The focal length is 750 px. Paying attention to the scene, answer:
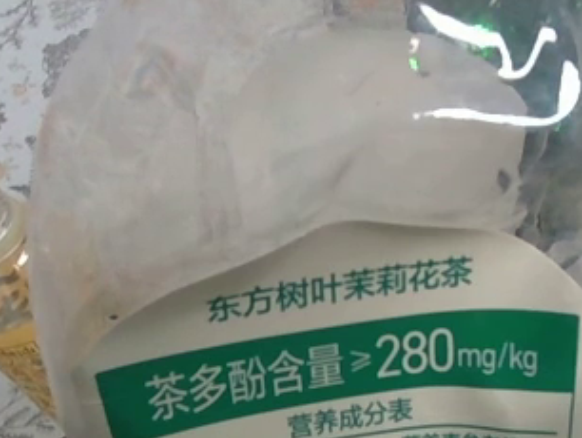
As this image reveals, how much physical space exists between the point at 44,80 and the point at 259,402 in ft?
1.898

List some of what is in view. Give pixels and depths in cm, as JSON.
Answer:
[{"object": "labelled bottle", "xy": [360, 286], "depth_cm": 7.0}]

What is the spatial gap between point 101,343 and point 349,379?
24mm

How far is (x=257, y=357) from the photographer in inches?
2.79

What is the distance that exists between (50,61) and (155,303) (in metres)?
0.588

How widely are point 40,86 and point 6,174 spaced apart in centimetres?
8.5

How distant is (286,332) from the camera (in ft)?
0.231

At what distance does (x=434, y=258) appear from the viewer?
69 millimetres

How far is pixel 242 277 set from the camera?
71 mm

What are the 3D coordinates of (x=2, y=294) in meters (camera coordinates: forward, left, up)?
(0.281, 0.104, -0.028)

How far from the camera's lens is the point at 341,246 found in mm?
70

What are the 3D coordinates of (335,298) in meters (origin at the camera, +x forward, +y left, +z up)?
(0.070, -0.004, -0.007)

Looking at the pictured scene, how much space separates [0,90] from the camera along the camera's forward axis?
0.605 meters

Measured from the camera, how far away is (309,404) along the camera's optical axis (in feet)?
0.235

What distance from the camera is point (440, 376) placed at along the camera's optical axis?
7.1 centimetres
